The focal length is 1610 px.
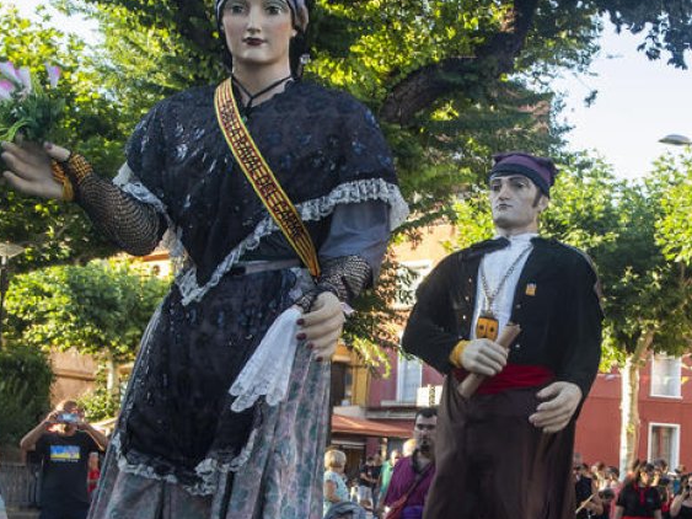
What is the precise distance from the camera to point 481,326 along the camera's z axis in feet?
20.1

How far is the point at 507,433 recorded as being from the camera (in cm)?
601

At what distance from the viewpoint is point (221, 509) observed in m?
3.94

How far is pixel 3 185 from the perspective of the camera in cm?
3199

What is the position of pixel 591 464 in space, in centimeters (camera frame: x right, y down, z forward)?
(860, 716, 5576)

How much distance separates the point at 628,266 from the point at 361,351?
46.1ft

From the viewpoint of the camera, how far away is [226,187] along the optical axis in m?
4.23

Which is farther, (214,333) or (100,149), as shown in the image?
(100,149)

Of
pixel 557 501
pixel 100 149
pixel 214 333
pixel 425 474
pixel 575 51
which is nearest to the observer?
pixel 214 333

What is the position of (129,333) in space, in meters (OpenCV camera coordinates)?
(-6.58, 2.27, 49.33)

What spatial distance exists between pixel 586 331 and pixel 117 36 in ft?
51.2

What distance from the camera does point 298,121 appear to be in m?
4.32

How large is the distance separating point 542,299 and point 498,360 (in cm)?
63

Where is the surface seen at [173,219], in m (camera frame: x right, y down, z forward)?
(-0.46, -0.11, 4.36)

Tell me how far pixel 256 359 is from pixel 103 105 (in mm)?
19962

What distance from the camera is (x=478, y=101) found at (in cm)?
1450

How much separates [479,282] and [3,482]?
49.6ft

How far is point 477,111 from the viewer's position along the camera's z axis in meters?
16.6

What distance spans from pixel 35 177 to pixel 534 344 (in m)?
2.68

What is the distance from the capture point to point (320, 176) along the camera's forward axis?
427 cm

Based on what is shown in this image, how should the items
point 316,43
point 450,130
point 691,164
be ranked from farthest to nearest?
point 691,164
point 450,130
point 316,43

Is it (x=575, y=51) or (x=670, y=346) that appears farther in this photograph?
(x=670, y=346)

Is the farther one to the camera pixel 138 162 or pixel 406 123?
pixel 406 123
